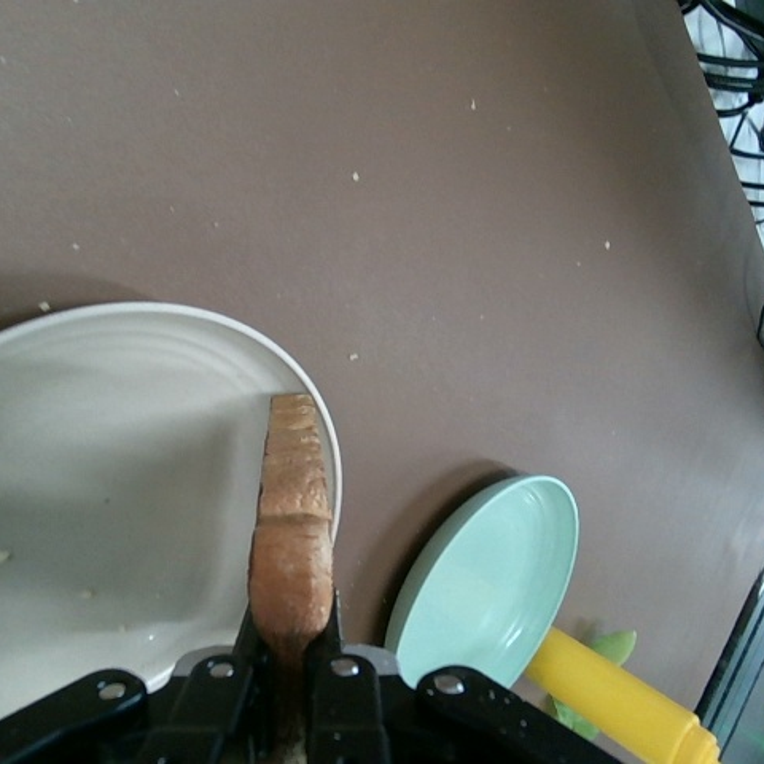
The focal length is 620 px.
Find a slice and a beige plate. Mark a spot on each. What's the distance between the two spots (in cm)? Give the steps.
Slice: pixel (293, 527), depth ≈ 14.1 cm
Beige plate: pixel (58, 478), depth ≈ 21.6 cm
Difference across the image ≈ 8.8 cm
Depth difference = 21.6 - 14.1 = 7.5 cm
Total distance = √(difference across the image² + depth difference²) = √(8.8² + 7.5²) = 11.6 cm
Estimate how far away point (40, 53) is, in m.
0.18
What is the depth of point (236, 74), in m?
0.22
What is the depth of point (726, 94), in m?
0.47
